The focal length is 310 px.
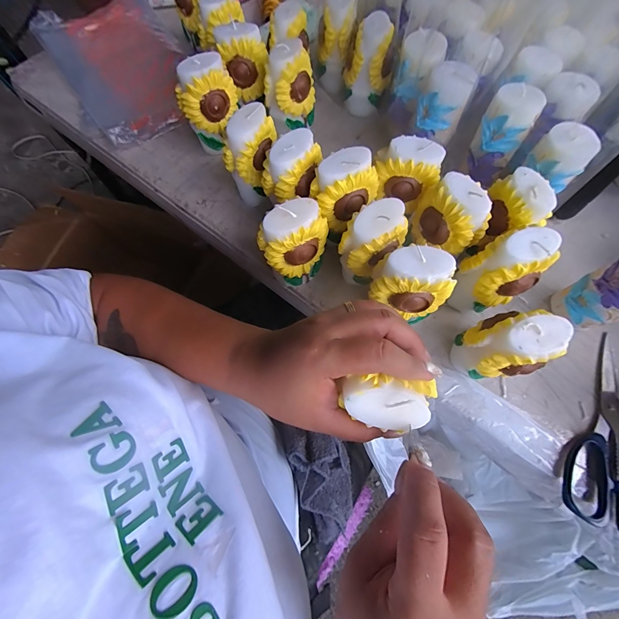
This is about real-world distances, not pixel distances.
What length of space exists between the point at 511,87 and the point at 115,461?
0.464 m

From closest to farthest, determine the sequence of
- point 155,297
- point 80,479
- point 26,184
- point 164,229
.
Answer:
point 80,479 < point 155,297 < point 164,229 < point 26,184

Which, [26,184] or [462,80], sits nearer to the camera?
[462,80]

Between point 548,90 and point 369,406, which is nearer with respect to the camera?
point 369,406

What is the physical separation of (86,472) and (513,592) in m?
0.441

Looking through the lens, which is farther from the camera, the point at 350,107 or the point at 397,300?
the point at 350,107

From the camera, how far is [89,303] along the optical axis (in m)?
0.271

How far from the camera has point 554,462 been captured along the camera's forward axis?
0.289m

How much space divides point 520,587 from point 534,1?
2.633 feet

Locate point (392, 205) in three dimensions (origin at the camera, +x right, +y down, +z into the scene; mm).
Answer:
(73, -91, 274)

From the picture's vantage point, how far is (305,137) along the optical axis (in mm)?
304

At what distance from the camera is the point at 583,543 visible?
300 millimetres

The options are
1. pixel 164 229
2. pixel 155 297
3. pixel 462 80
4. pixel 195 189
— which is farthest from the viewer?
pixel 164 229

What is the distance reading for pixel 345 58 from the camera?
42.7 centimetres

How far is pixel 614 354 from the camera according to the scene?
1.075 feet

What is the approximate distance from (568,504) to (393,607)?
0.233 metres

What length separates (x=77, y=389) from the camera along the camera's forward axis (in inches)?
7.41

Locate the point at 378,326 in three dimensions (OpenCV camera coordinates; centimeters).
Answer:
(4.3, 1.1, 19.4)

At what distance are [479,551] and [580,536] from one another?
25.6 cm

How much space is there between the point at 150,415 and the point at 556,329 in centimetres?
29.8

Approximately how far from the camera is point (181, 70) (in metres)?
0.347

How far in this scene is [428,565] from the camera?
13.8 cm

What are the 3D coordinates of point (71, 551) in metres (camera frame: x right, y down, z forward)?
(-0.106, 0.108, 0.139)
